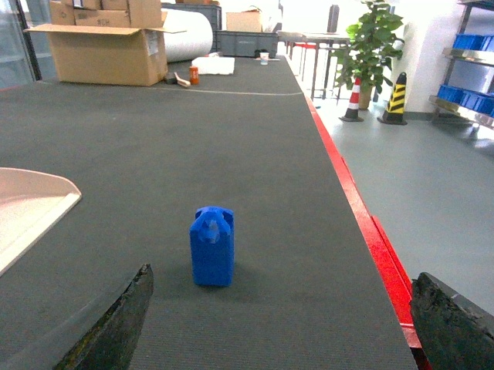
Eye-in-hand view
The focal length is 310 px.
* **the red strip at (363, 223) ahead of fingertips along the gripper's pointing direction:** 33.2cm.
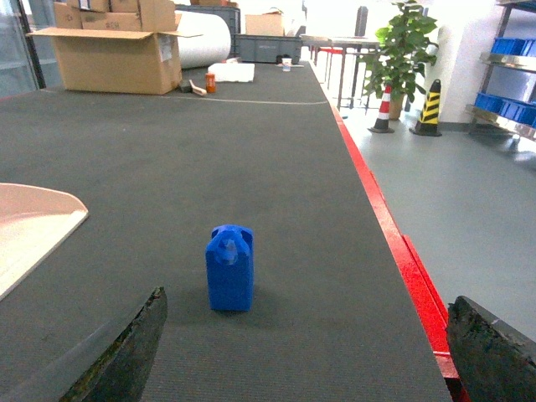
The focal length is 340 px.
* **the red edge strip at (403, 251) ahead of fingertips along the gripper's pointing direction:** 31.1cm.
